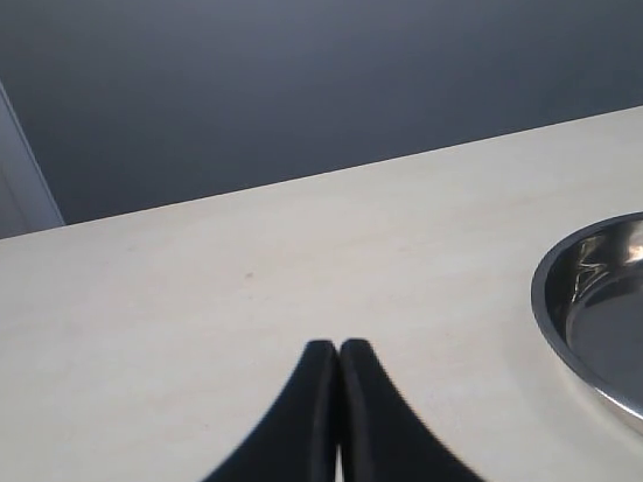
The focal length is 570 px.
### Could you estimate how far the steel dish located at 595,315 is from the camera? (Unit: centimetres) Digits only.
40.4

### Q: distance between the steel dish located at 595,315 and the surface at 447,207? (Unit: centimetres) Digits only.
19.1

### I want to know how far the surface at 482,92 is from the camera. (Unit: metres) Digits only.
0.943

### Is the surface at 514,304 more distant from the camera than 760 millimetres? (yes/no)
No

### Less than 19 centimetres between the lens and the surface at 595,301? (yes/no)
No

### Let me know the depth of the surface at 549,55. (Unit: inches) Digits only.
36.3

